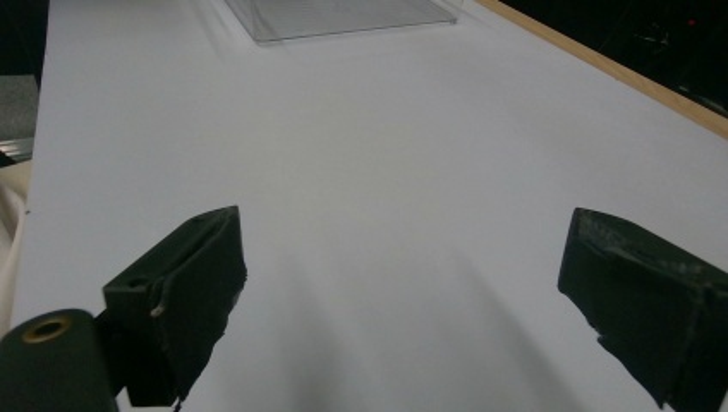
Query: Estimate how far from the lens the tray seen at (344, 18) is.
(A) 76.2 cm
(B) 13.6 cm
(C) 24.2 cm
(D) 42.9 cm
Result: D
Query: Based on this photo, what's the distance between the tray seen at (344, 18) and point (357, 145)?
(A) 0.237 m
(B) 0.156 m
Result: A
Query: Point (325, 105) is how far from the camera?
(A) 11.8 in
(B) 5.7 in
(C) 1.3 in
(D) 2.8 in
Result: A
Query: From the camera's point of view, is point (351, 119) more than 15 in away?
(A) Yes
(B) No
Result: B
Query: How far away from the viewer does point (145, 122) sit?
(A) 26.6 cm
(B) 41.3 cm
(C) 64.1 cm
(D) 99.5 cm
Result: A
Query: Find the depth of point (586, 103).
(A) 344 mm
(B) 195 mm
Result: A
